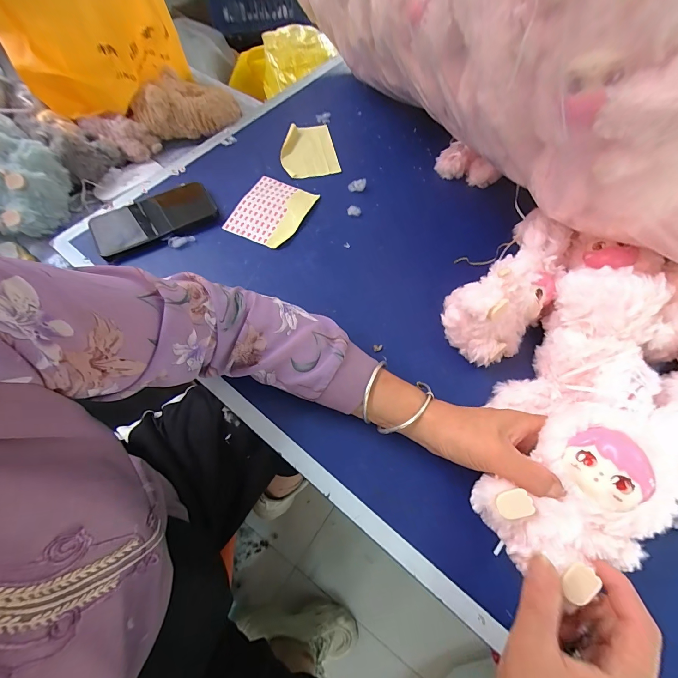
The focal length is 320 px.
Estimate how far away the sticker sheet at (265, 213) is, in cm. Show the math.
Edges: (222, 228), (319, 196)
True span ~ 15.3 cm
Span in the image = sqrt((319 - 222)**2 + (228 - 196)**2) = 102 px
Depth = focal length * true span / span in the image = 320 * 15.3 / 102 = 48.0 cm
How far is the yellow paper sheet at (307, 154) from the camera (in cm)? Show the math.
Edges: (280, 159), (338, 160)
True span ~ 9.7 cm
Span in the image = sqrt((338 - 280)**2 + (160 - 159)**2) = 58 px
Depth = focal length * true span / span in the image = 320 * 9.7 / 58 = 53.5 cm
